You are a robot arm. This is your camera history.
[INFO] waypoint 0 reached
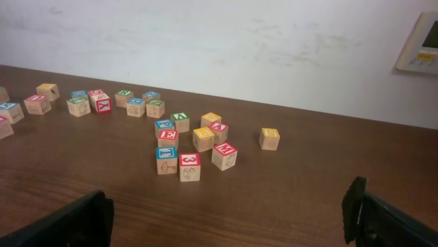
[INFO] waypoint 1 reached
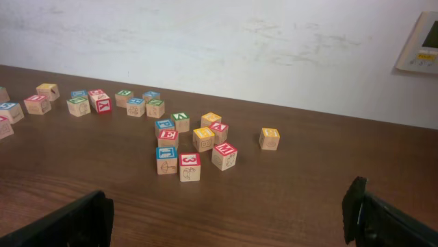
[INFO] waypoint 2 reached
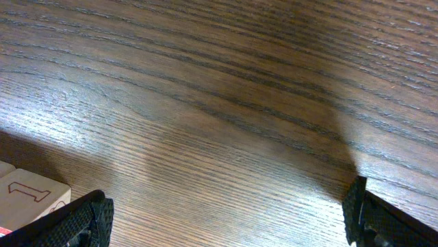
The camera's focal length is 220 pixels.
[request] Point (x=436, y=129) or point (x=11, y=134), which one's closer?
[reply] Point (x=436, y=129)
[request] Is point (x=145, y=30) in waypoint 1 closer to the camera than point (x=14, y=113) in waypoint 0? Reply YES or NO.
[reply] NO
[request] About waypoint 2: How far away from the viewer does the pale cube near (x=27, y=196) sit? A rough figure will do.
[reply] 11 cm
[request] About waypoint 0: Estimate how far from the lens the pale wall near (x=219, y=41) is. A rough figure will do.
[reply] 56 cm
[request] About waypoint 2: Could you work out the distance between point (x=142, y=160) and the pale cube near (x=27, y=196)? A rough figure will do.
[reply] 6 cm
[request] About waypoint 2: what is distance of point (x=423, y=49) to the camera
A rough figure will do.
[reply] 8 cm
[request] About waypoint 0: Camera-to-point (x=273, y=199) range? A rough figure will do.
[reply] 32 cm
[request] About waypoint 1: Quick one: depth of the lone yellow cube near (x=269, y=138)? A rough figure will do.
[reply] 42 cm
